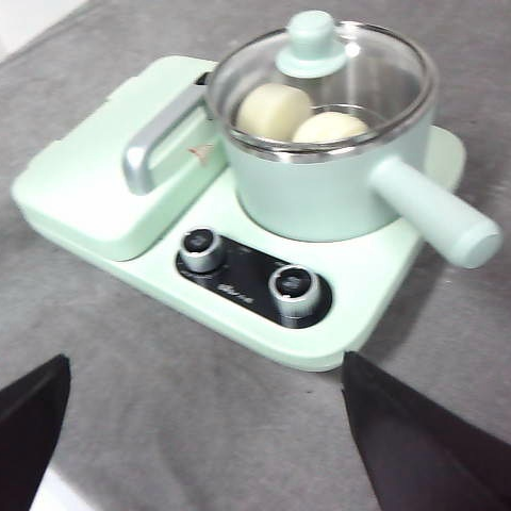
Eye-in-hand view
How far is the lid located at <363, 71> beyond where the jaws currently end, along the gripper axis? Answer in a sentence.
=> The forward distance from the fingertips along the tool axis to the lid located at <363, 71> is 294 mm.
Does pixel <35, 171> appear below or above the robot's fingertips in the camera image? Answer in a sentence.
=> Pixel <35, 171> appears above the robot's fingertips in the camera image.
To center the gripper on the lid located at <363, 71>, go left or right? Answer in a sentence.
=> With respect to the fingers, the lid located at <363, 71> is located on the right.
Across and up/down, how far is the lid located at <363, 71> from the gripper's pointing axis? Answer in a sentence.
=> The in-plane displacement from the gripper axis to the lid located at <363, 71> amounts to 122 mm to the right and 69 mm up.
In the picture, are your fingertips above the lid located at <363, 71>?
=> No.
